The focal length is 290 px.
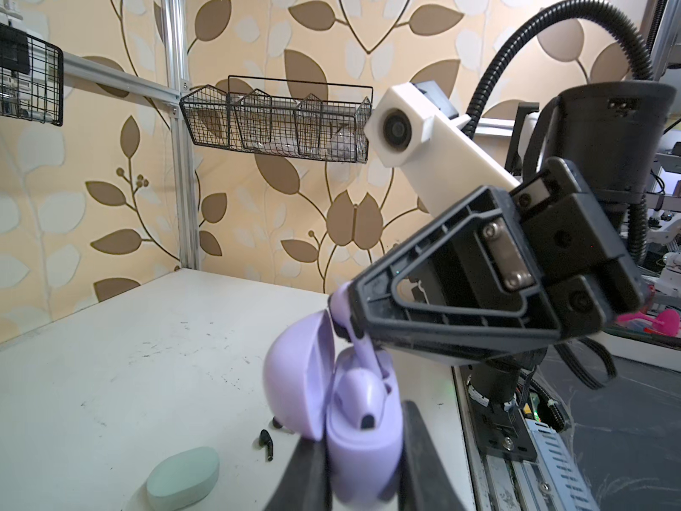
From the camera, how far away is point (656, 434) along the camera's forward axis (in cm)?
36.4

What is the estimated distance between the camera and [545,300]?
0.104 m

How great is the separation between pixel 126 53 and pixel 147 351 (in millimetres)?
581

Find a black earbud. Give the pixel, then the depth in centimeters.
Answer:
(267, 443), 34.0 centimeters

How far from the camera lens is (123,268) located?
2.294 feet

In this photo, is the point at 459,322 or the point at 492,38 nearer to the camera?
the point at 459,322

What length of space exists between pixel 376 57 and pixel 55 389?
2.530ft

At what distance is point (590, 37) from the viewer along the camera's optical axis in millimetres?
523

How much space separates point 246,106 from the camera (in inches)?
26.43

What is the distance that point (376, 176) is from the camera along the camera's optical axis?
698mm

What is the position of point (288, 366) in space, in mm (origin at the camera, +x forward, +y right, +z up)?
(78, -14, -28)

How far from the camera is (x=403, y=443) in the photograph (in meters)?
0.073

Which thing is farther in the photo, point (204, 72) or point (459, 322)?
point (204, 72)

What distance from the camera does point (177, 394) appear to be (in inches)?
16.06

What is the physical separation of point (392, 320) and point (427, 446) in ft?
0.110

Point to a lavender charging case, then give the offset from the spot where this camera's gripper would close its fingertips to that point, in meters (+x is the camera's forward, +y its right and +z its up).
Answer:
(362, 460), offset (-0.029, -0.003, 0.007)

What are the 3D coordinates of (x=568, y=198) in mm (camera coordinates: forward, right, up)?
(106, 91, 21)

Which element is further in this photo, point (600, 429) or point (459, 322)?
point (600, 429)

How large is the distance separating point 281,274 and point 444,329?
763 mm

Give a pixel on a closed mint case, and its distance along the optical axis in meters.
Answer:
(184, 478), 0.281 meters
